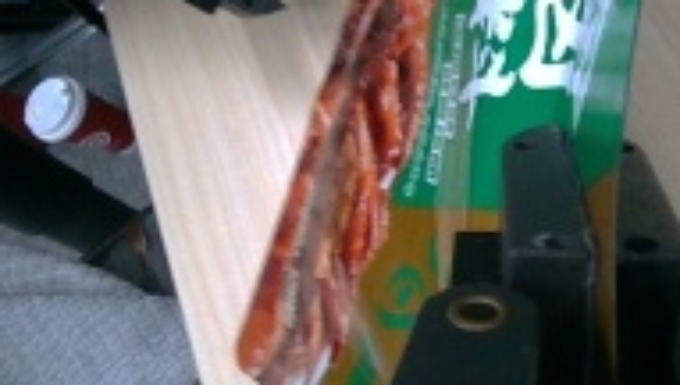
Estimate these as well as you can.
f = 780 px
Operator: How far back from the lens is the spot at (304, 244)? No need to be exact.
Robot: 26 cm.
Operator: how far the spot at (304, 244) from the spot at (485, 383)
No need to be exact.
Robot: 20 cm.
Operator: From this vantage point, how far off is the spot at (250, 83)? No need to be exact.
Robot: 30 cm.
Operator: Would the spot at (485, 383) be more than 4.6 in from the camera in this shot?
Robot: No.
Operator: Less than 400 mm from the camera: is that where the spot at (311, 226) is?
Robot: Yes.
